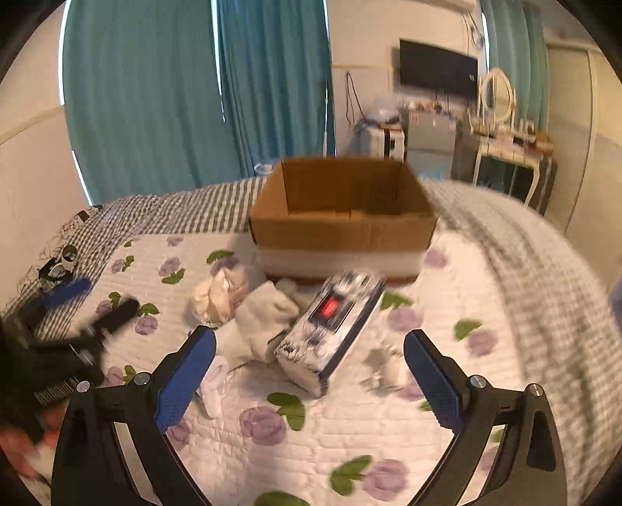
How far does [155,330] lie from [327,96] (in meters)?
2.049

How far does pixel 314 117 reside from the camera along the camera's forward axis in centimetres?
179.6

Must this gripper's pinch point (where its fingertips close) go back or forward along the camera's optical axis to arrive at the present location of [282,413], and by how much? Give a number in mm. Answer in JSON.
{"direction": "forward", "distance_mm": 70}

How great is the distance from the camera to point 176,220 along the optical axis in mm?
492

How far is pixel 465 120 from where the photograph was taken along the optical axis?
1.445 m

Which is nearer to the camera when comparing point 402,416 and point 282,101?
point 402,416

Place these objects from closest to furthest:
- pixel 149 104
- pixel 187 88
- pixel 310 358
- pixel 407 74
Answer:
pixel 310 358
pixel 149 104
pixel 187 88
pixel 407 74

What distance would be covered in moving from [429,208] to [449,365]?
0.229 metres

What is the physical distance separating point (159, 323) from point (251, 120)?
2.037m

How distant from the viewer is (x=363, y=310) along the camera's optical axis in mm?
201

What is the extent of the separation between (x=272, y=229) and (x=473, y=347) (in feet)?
0.943

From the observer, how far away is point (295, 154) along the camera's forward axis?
6.569 feet

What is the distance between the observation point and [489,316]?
0.859 feet

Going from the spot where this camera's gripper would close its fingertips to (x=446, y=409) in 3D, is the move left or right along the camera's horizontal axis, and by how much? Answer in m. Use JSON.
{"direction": "right", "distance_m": 0.046}

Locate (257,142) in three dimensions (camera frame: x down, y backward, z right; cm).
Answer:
(-107.7, -195.0, -48.7)

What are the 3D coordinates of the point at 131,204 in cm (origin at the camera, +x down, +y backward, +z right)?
(-19.3, -62.8, -60.7)

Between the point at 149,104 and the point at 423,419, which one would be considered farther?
the point at 149,104

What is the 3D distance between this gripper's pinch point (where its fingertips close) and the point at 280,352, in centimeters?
6.2

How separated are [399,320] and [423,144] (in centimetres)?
162.5

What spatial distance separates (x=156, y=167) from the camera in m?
1.043

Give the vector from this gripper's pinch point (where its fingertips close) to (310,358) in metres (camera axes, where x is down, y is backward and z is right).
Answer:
(0.036, -0.041, -0.001)

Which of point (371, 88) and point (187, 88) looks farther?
point (371, 88)

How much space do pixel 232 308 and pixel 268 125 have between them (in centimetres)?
202.2

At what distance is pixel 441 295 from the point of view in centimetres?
29.8

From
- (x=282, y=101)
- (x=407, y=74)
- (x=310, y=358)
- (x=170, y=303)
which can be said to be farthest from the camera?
(x=282, y=101)

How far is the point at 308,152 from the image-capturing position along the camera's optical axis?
78.50 inches

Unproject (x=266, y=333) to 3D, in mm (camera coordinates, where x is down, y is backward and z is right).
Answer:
(74, -238, -46)
